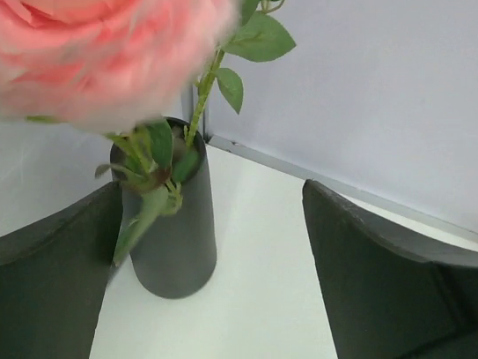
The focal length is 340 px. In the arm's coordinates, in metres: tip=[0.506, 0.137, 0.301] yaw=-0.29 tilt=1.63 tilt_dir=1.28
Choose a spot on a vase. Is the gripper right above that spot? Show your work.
Vase: pixel (173, 257)
Where the gripper would land: (209, 349)
Offset right in the image ≈ -0.033 m
Offset up in the image ≈ 0.053 m
Image right, in the arm's axes = (cos(yaw), sin(yaw)) = (cos(-0.29), sin(-0.29)) = (0.958, -0.286)
Image up, in the arm's axes = (-sin(yaw), cos(yaw)) = (0.286, 0.958)
Move = offset right · image right + offset up · image up = -0.033 · (0.958, -0.286) + 0.053 · (0.286, 0.958) = (-0.016, 0.060) m
New position = tip + move = (0.506, 0.137) + (-0.016, 0.060) = (0.490, 0.197) m
Length of the move = √((-0.016)² + 0.060²) = 0.062 m
Lined up (within 0.02 m)? 0.062 ≥ 0.02, so no
